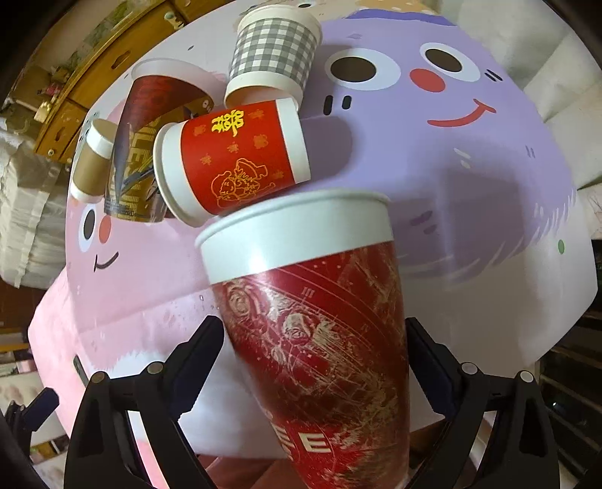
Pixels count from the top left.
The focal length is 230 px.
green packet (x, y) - green packet not found
the tall red cup at (x=320, y=339) distance from lens - 0.075 m
closest between the spot at (x=417, y=243) and the spot at (x=312, y=355) - the spot at (x=312, y=355)
